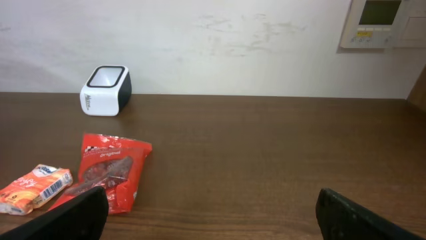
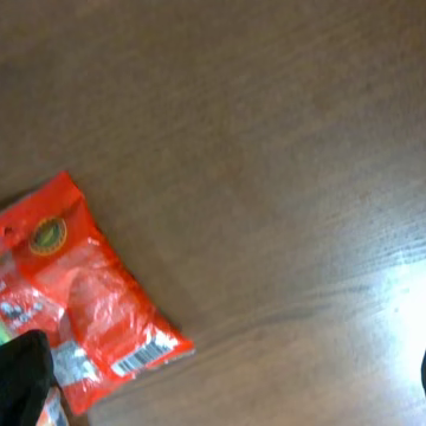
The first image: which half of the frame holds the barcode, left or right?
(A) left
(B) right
(A)
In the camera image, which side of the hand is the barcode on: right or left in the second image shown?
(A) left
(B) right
(A)
